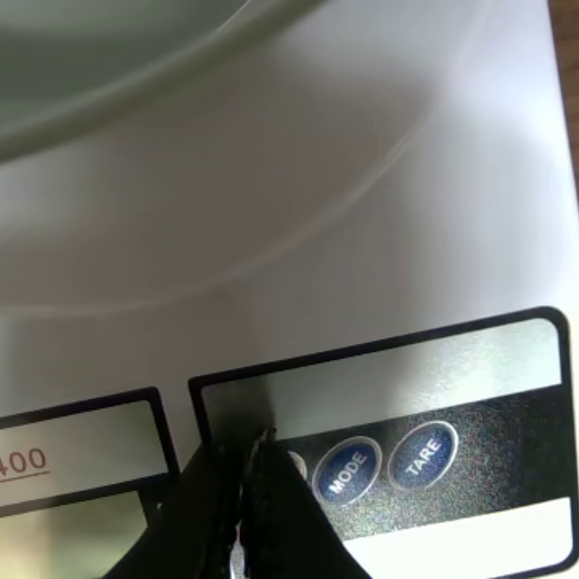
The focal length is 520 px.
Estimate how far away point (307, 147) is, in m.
0.083
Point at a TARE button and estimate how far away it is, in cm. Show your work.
Position in the image: (423, 459)
Edge pixels: (399, 487), (448, 425)
Size in pixels = √((448 − 399)² + (487 − 425)²) = 79 px
Real size ≈ 1.5 cm
Depth = focal length × real size / size in pixels = 520 × 1.5 / 79 = 9.9 cm
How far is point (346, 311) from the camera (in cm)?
9.2
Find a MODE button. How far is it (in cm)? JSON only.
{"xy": [346, 472], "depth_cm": 9.8}
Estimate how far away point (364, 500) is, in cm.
9.9
